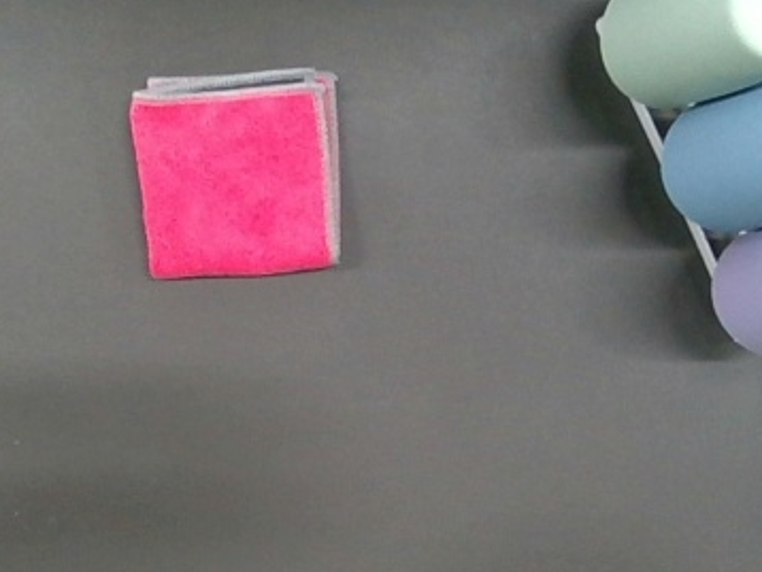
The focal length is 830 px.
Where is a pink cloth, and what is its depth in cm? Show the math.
Position in the image: (239, 171)
Opposite edges: (230, 76), (244, 276)
Apparent span = sqrt((244 - 230)^2 + (276 - 76)^2) = 200 px
Physical span: about 12.3 cm
Depth = focal length * physical span / apparent span = 830 * 12.3 / 200 = 51.0 cm
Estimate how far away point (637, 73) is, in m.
0.427
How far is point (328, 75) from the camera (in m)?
0.507
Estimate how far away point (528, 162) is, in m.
0.514
